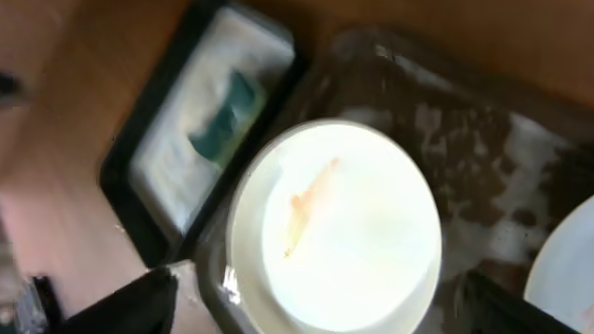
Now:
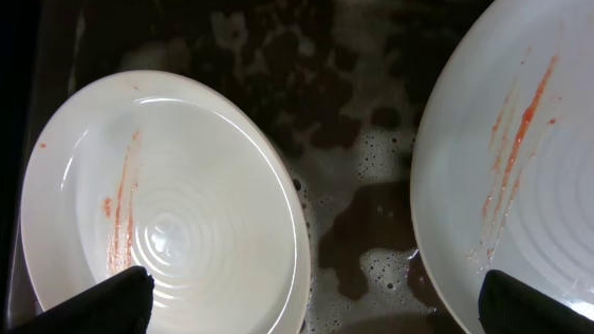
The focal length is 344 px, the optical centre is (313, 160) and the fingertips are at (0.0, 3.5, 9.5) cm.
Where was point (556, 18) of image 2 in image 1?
out of view
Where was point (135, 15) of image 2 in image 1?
[364, 87]
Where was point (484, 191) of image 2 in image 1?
[592, 299]
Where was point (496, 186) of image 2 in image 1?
out of view
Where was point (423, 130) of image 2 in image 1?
[554, 236]
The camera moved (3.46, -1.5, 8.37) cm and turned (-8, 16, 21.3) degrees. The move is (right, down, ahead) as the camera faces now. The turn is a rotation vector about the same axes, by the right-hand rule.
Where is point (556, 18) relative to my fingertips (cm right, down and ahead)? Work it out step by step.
In image 1: out of view, so can't triangulate
Estimated depth ≈ 12.4 cm
Right of the camera ≈ 8.9 cm
Down from the camera ≈ -5.2 cm
From the fingertips = (right, down, depth) - fingertips = (8.9, -5.2, 12.4) - (0.0, 3.5, 9.5) = (8.9, -8.7, 2.9) cm
Would closing now pinch that exact spot? no
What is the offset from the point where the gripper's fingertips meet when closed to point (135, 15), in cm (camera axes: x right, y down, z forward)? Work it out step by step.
In image 1: (364, 87)
Lens distortion: small
Corrected for the turn = (364, 87) rotated by (8, -16, -21.3) degrees = (229, 39)
Shift in x = 229 - 135 = 94 px
Pixels from centre = 229 - 313 = -84 px
Depth = (focal length * move right - pixels from centre * move ahead) / shift = (344 * 3.46 - (-84) * 8.37) / 94 = (1190.24 - (-703.08)) / 94 = 1893.32 / 94 = 20.1 cm
Right of the camera ≈ -10.5 cm
Down from the camera ≈ -8.6 cm
From the fingertips = (right, down, depth) - fingertips = (-10.5, -8.6, 20.1) - (0.0, 3.5, 9.5) = (-10.5, -12.1, 10.6) cm
Would closing now pinch that exact spot? no
